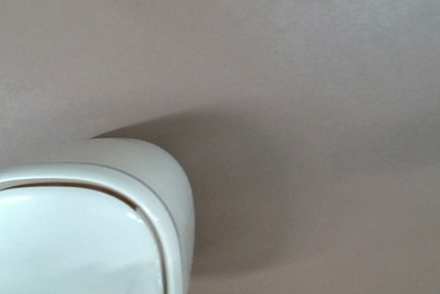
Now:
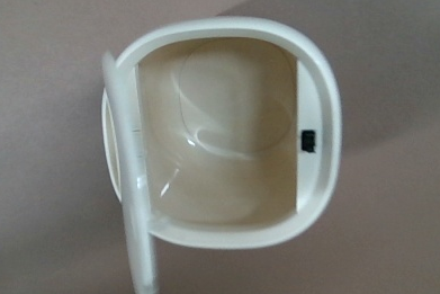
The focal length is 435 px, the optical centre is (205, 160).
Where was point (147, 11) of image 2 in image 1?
[38, 117]
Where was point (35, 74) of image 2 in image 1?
out of view
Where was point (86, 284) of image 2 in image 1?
out of view
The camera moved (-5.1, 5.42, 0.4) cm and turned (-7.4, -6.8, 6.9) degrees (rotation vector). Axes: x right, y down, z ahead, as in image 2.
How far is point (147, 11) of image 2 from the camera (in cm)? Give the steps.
Match in image 1: (38, 117)
Lens distortion: small
With the camera's turn undone = (38, 117) rotated by (7.4, 6.8, -6.9) degrees = (85, 79)
Shift in y = 79 - 11 = 68 px
Pixels from centre = 79 - 160 = -81 px
Depth = (focal length * move down - pixels from centre * move ahead) / shift = (435 * 5.42 - (-81) * 0.4) / 68 = (2357.7 - (-32.4)) / 68 = 2390.1 / 68 = 35.1 cm
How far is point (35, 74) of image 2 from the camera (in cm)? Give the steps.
Match in image 1: out of view, so can't triangulate
Depth ~ 38.5 cm
